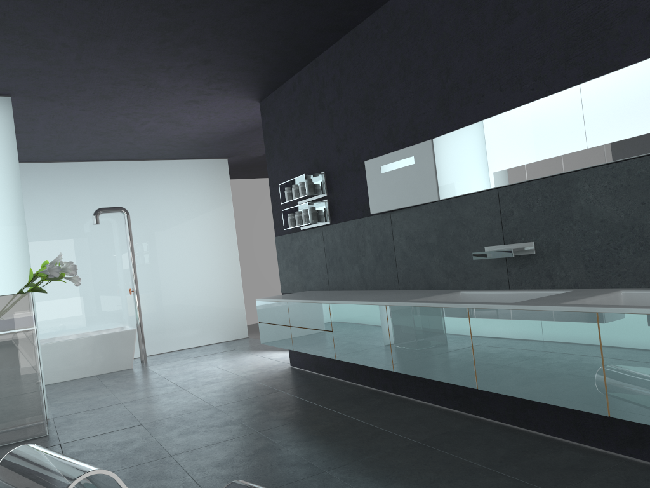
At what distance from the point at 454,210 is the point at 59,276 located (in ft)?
13.4

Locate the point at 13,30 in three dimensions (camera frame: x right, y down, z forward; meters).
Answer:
(-2.73, -1.98, 4.93)

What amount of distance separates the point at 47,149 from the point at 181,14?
5362 mm

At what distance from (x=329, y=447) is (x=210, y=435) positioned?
4.25ft

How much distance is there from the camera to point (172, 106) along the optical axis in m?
7.71

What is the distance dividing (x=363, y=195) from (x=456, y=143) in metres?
1.52

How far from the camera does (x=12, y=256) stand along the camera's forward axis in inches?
254

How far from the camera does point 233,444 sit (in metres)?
4.80

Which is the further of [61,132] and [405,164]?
[61,132]

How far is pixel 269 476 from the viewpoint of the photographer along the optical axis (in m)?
3.99

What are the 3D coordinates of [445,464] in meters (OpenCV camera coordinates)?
(0.82, 1.41, 3.82)

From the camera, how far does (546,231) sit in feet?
12.9

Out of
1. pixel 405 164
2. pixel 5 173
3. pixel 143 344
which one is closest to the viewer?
pixel 405 164

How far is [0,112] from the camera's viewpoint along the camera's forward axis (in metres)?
6.47

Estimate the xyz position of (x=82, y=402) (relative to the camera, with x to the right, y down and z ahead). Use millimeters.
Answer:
(-3118, 1881, 7246)

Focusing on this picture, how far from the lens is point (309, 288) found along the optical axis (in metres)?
7.22

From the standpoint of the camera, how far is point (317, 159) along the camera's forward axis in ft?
22.1

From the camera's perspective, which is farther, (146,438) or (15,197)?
(15,197)

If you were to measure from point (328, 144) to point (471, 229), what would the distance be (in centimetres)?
246

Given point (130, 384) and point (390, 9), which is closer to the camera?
point (390, 9)

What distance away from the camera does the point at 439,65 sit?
4729 mm

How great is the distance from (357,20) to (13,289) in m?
4.82

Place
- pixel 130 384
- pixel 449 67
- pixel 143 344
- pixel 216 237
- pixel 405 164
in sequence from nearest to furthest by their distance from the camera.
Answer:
pixel 449 67, pixel 405 164, pixel 130 384, pixel 143 344, pixel 216 237
